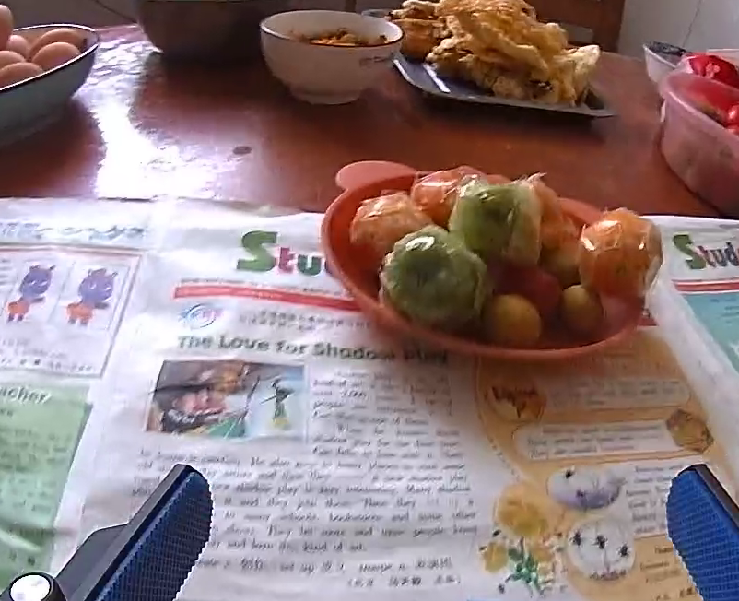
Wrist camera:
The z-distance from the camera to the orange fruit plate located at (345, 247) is 259 millimeters.
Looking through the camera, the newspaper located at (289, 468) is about 192 millimeters away.
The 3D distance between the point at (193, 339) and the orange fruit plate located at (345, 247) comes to 80 millimeters.
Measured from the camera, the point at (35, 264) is 252 millimeters away.
